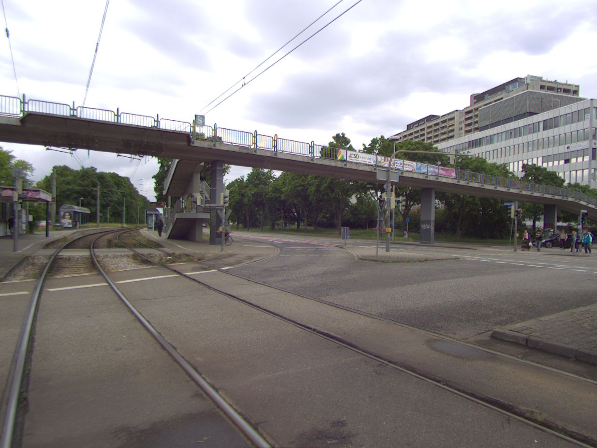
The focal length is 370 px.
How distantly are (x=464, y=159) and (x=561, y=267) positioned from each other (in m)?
37.6

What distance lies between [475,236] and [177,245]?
43313 mm

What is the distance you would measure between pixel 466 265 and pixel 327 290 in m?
6.72

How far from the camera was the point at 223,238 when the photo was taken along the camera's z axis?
890 inches

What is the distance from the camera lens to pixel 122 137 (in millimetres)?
19261

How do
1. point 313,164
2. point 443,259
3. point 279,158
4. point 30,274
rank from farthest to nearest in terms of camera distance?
point 313,164 → point 279,158 → point 443,259 → point 30,274

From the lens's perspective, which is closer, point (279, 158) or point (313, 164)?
point (279, 158)

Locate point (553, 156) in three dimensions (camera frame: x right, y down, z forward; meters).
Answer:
(53.75, -13.65, 80.31)

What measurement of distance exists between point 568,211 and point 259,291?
201ft

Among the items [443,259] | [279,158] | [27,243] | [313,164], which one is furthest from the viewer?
[313,164]

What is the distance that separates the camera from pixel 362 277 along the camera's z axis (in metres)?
10.1

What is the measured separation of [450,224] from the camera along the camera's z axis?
195 ft

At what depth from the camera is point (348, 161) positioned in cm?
2669

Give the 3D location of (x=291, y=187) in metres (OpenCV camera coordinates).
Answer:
(-1.23, -6.43, 66.83)

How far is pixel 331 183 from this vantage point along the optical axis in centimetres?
5915

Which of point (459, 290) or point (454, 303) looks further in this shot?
point (459, 290)

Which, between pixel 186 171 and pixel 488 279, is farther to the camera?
pixel 186 171

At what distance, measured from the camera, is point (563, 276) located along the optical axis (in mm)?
10572

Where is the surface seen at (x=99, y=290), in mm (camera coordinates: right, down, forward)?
(-4295, 1375, 7710)

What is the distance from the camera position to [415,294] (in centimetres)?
794

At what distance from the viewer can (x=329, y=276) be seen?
10144 millimetres

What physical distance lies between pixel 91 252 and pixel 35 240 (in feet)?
23.7

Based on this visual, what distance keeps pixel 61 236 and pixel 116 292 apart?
25.9m
